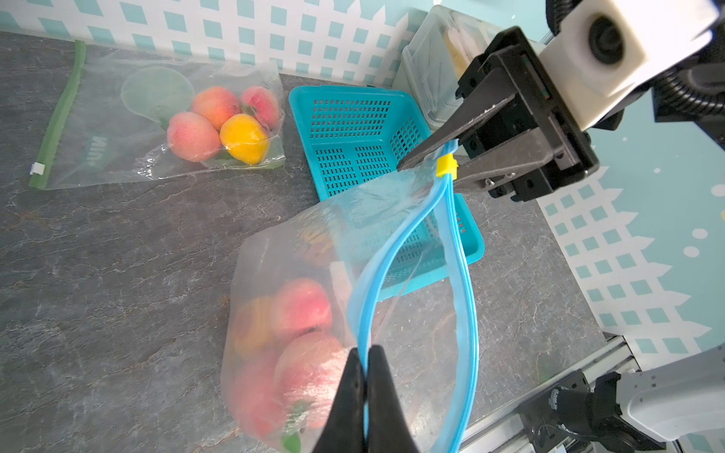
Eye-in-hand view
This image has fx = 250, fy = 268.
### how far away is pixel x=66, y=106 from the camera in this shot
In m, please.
around 0.379 m

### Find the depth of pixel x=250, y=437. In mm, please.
around 311 mm

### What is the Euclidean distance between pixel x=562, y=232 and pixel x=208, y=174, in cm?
around 87.4 cm

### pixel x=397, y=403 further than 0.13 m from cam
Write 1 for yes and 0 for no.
0

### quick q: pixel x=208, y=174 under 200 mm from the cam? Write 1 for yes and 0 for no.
0

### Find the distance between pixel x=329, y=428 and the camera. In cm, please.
around 6.2 cm

